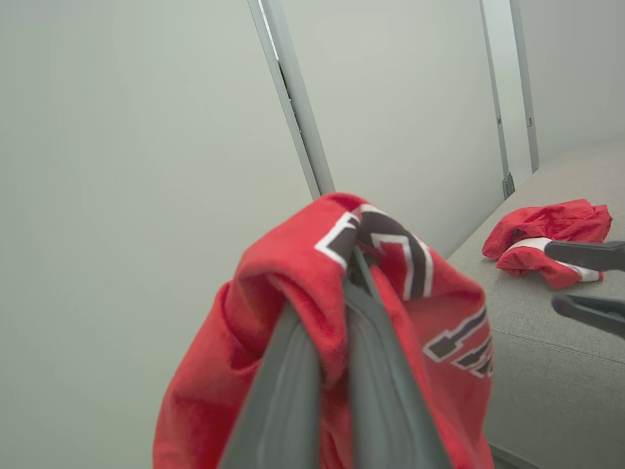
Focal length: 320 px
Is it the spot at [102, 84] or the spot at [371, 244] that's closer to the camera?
spot at [371, 244]

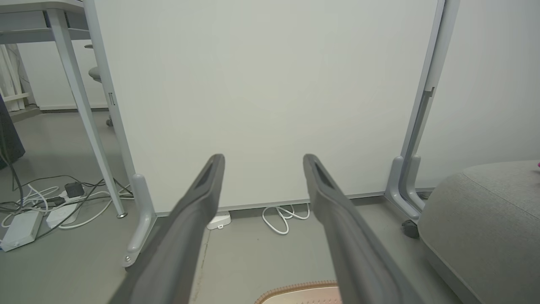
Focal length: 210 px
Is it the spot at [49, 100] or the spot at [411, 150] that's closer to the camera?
spot at [411, 150]

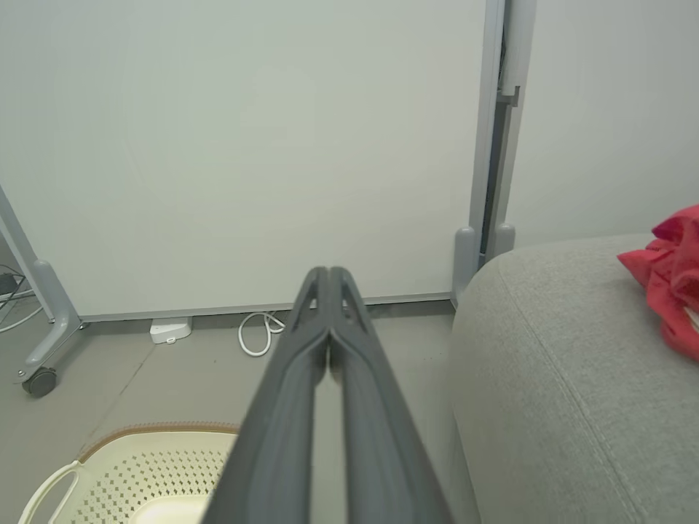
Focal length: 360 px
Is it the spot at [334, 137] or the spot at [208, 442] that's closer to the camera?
spot at [208, 442]

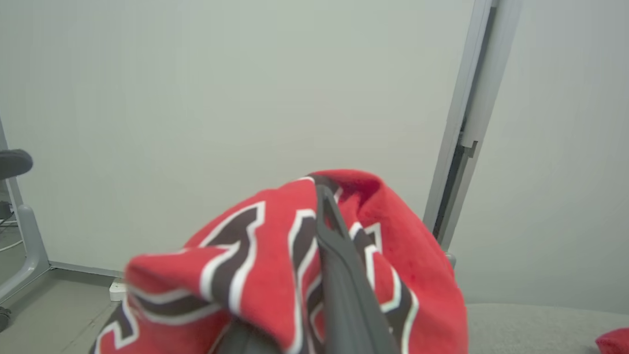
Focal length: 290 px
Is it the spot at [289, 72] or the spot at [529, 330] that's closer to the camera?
spot at [529, 330]

